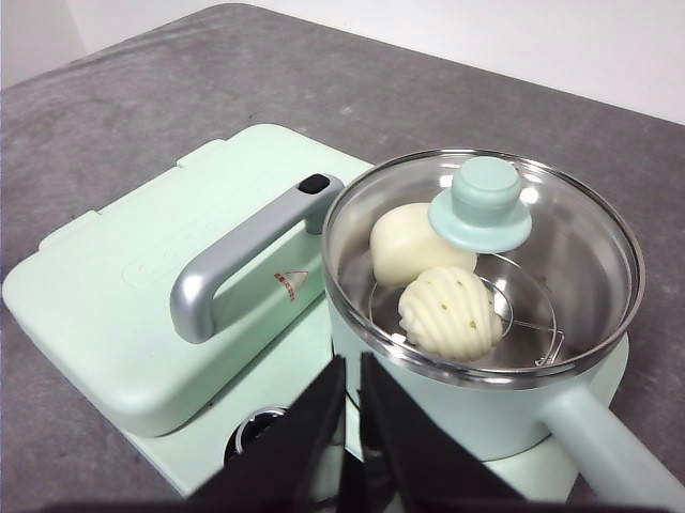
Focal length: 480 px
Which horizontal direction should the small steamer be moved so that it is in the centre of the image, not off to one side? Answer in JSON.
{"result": "left"}
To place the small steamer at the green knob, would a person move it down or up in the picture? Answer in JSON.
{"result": "up"}
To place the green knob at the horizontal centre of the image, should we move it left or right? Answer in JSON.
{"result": "left"}
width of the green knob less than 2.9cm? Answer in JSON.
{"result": false}
